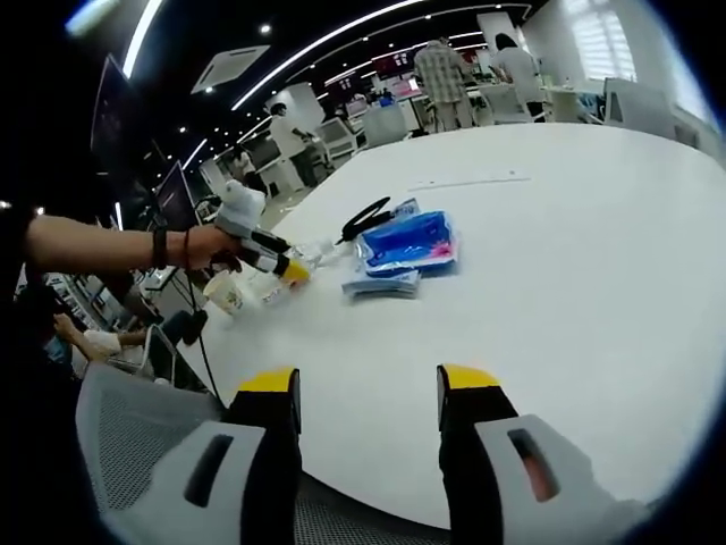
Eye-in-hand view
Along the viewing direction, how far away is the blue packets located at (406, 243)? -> 346 millimeters
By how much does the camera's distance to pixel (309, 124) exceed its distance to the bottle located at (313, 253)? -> 4289 millimeters
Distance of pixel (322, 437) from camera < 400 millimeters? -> Yes
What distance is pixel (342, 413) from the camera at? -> 213 millimeters
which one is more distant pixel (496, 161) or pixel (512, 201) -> Pixel (496, 161)
